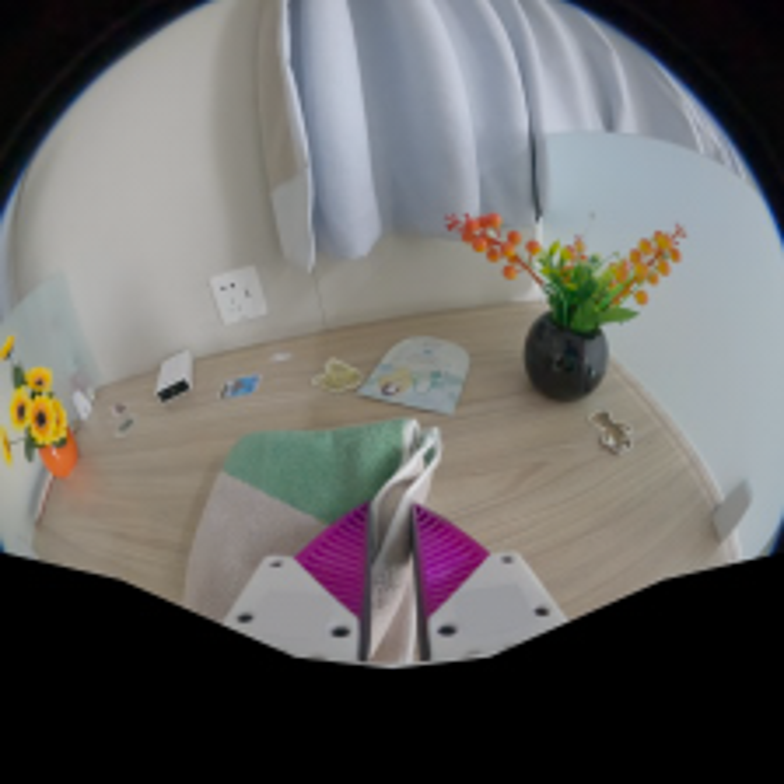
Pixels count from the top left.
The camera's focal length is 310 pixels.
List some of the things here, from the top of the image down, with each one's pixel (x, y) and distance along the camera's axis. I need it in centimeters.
- white wall socket: [239, 295]; 44.0 cm
- orange berry flower bouquet: [565, 358]; 27.9 cm
- black vase: [565, 365]; 28.1 cm
- illustrated paper fan: [425, 372]; 37.7 cm
- blue card: [243, 386]; 39.9 cm
- silver metal trinket: [614, 435]; 26.3 cm

